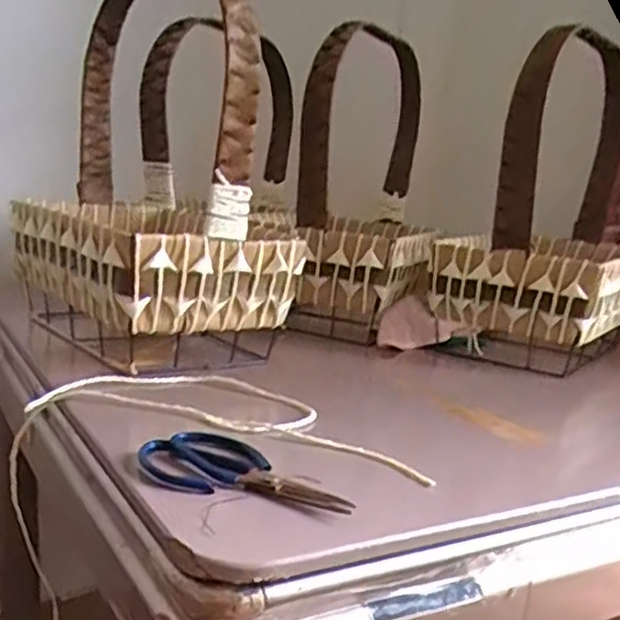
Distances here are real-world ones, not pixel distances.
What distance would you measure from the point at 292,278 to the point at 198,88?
16.82 inches

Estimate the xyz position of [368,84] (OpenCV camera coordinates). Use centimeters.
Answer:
(8.9, -33.7, 117.2)

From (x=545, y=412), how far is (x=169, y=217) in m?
0.616

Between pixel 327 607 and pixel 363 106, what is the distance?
90.6 cm

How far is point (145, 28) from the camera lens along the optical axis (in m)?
1.071

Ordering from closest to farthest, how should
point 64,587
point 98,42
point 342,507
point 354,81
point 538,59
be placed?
1. point 342,507
2. point 538,59
3. point 98,42
4. point 354,81
5. point 64,587

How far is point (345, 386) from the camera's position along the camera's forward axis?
1.024 m

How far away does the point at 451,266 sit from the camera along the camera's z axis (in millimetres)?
998

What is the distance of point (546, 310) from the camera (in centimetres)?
92.9

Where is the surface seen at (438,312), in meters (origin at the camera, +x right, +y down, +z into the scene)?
(0.177, 0.007, 1.016)

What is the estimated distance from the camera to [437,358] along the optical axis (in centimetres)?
103.1

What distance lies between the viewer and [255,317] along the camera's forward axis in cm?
83.9

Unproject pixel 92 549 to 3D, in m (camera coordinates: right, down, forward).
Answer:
(-0.464, 0.508, 1.487)

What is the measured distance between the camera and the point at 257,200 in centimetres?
141.5

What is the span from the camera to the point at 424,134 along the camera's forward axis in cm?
233.8

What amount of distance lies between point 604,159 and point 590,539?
81.0 centimetres

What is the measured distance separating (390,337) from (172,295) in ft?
1.270

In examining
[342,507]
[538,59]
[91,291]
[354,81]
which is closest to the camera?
[342,507]

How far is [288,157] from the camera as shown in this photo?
143.6cm

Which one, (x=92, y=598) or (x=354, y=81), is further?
(x=92, y=598)

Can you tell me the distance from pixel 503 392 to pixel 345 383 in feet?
0.711

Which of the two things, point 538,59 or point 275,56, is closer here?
point 538,59

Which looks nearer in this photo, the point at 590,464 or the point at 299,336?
the point at 590,464
